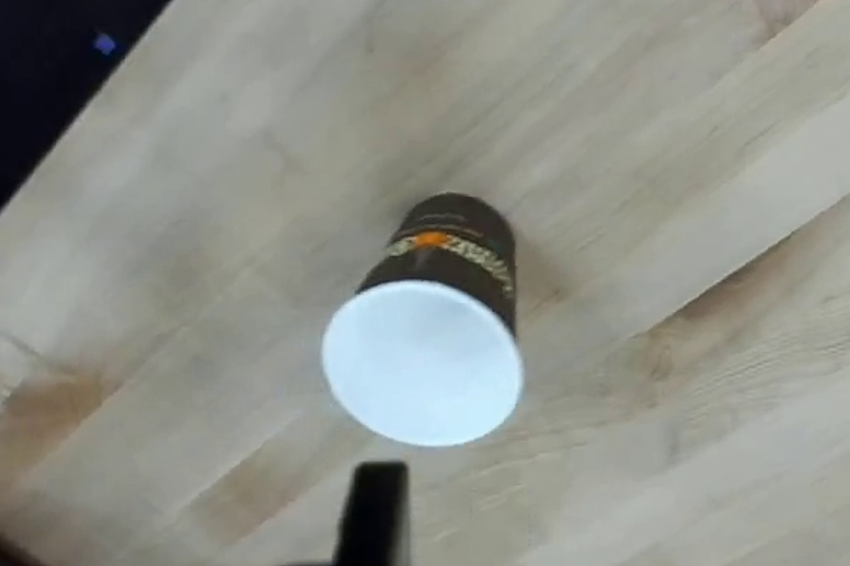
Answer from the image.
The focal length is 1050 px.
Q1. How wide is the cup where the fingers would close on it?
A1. 3.2 inches.

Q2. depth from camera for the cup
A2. 17.7 inches.

